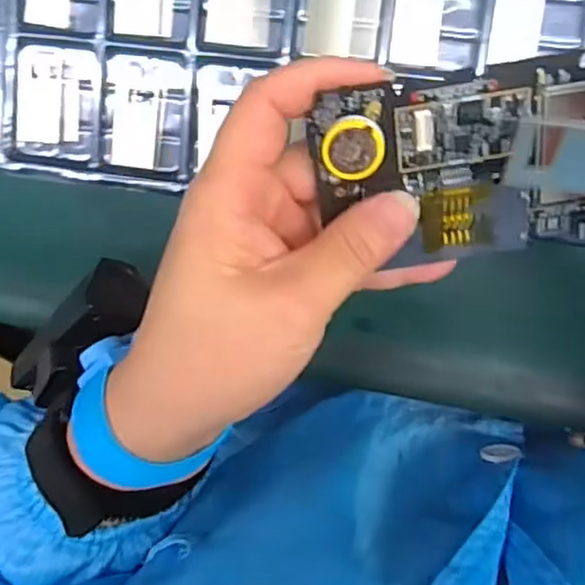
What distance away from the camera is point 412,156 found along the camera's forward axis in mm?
209

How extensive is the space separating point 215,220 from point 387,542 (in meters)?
0.142

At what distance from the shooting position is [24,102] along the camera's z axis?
13.15 inches

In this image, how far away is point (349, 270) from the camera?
203 mm

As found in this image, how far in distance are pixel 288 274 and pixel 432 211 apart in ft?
0.194

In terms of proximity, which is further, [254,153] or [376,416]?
[376,416]

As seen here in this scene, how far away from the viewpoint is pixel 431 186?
8.42 inches

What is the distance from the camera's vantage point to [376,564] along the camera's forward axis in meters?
0.238

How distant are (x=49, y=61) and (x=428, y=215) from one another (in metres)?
0.224

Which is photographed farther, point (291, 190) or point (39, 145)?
point (39, 145)

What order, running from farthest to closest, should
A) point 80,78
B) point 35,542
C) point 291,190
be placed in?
1. point 80,78
2. point 35,542
3. point 291,190

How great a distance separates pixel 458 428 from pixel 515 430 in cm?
3.4

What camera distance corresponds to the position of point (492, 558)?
0.237 meters

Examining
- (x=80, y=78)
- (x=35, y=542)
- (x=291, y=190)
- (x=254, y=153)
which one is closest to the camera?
(x=254, y=153)

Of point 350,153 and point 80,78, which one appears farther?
point 80,78

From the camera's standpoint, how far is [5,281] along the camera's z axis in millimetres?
347

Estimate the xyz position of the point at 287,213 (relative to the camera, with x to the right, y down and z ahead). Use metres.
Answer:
(-0.002, -0.027, 0.219)

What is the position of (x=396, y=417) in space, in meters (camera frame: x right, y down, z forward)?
(0.055, 0.065, 0.341)

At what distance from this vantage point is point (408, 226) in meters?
0.208

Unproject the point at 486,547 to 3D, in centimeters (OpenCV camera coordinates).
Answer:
(7.1, 9.2, 23.9)

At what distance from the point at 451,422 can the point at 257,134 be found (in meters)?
0.223

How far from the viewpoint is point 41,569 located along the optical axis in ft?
0.825

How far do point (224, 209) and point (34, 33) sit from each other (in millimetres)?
203
